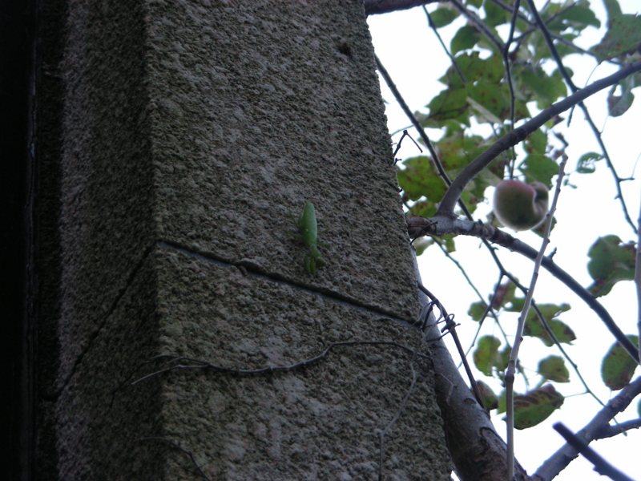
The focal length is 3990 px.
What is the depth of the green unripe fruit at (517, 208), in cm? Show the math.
Endpoints: (493, 205), (548, 205)
True size: about 5.7 cm
Size in the image = 548 - 493 = 55 px
Distance from the camera = focal length * true size / size in the image = 3990 * 5.7 / 55 = 413.5 cm
